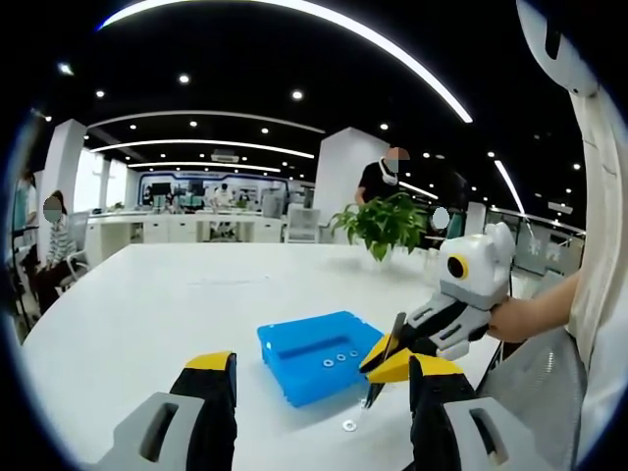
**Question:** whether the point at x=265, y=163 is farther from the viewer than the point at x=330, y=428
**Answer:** Yes.

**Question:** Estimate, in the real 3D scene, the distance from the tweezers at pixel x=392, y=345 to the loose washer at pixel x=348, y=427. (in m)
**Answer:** 0.11

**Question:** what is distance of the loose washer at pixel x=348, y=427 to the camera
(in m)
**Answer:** 0.17

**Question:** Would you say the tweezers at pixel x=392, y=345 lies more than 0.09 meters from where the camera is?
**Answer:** Yes.

